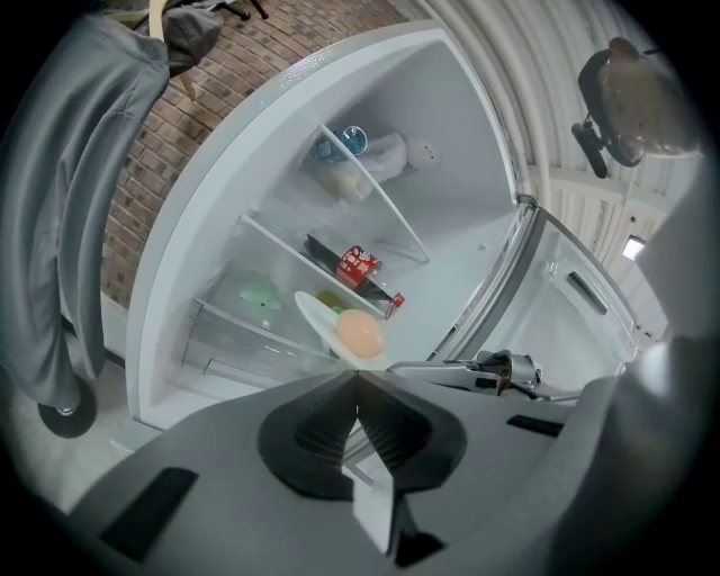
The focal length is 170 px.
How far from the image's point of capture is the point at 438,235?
0.471 metres

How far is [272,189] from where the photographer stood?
39.4 centimetres

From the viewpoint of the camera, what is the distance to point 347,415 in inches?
3.68

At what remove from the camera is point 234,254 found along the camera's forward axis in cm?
45.7

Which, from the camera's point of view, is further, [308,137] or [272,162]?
[308,137]

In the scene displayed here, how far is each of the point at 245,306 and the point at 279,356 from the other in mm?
133

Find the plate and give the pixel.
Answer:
(317, 317)

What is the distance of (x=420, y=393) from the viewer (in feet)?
0.236

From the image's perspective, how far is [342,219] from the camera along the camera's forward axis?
0.579 m

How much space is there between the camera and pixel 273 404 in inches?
2.39

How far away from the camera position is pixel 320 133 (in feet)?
0.812

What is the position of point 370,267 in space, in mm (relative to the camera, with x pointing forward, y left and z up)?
(398, -30, 47)

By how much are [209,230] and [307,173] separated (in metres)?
0.441

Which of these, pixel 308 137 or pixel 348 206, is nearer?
pixel 308 137

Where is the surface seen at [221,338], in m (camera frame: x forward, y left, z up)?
(0.255, 0.250, -0.094)

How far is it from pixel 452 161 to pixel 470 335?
0.412m

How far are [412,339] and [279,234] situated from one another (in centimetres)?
49.4

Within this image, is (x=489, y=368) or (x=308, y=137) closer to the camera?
(x=489, y=368)
